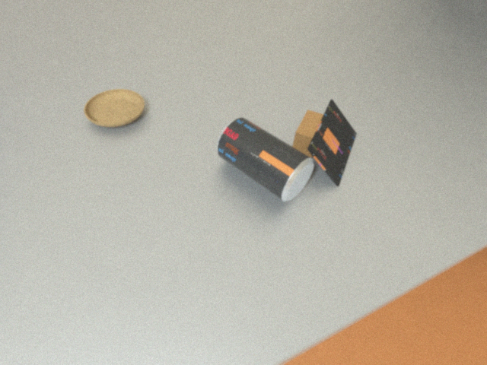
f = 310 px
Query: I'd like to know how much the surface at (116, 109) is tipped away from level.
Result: 0 deg
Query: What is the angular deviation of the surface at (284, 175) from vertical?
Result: 45 deg
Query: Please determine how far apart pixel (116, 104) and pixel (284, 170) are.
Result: 33.4 centimetres
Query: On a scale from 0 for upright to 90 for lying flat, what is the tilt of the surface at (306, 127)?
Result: 90 deg
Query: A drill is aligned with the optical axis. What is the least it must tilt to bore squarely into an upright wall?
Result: 50 deg
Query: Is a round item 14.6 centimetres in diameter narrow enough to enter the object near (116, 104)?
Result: No
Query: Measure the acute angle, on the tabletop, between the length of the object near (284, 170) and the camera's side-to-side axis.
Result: 42 deg
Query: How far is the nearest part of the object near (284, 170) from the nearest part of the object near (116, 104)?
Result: 15.9 centimetres
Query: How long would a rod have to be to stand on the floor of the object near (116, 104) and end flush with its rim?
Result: 1.2 centimetres
